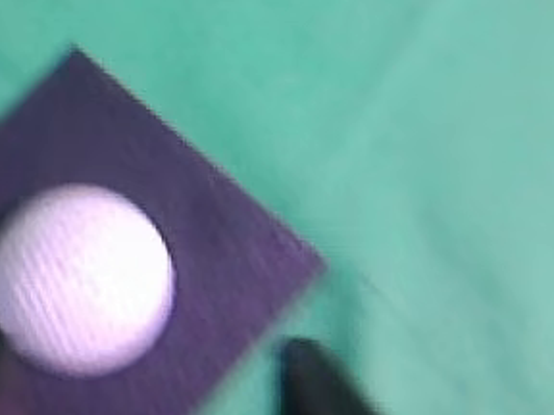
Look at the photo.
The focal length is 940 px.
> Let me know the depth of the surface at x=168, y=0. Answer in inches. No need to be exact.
12 inches.
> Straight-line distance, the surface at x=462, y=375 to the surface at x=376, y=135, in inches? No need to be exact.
3 inches.
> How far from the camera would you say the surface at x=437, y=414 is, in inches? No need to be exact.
12 inches.
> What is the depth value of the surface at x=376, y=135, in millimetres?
307 millimetres.
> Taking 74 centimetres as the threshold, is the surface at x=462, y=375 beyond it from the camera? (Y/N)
N.
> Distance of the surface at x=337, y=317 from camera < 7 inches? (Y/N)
N.
